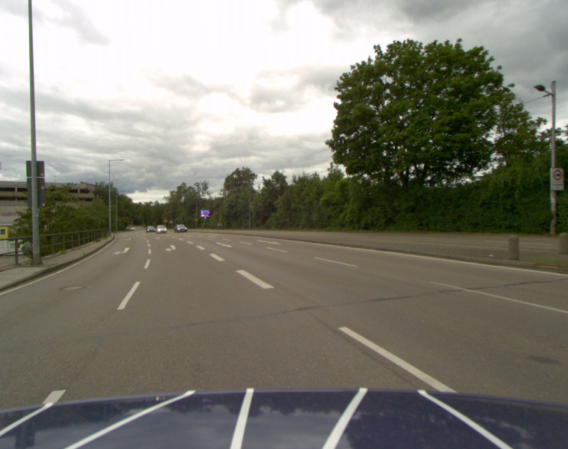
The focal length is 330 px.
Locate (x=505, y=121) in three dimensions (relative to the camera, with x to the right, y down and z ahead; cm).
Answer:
(1505, -713, 2468)

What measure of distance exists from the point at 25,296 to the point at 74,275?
344 cm

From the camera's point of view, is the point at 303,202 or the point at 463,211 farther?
the point at 303,202

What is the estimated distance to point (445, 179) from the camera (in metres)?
26.1

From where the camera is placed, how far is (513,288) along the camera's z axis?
770 centimetres

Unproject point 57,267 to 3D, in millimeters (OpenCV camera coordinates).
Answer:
(-8739, 1645, 12051)

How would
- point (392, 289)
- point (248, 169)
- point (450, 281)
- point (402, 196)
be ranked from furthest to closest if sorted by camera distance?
point (248, 169) → point (402, 196) → point (450, 281) → point (392, 289)

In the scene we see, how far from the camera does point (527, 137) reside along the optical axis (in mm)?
22529

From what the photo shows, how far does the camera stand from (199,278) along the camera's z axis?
9696 millimetres

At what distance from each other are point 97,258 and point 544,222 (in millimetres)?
24732

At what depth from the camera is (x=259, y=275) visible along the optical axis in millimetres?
9893

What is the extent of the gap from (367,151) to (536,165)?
452 inches

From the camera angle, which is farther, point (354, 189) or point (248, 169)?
point (248, 169)

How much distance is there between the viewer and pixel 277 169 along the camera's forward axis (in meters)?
56.4

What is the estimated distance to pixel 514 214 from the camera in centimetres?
2255

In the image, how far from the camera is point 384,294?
7.26 meters

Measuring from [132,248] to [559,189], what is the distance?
2589 cm

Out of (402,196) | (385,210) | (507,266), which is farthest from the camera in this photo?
(385,210)

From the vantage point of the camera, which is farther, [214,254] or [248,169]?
[248,169]

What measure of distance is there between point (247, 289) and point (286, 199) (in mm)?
40690

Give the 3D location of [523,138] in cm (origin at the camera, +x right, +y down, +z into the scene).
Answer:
(1467, -534, 2234)

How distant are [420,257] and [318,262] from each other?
3.80 meters

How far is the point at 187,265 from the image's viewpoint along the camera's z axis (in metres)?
13.0
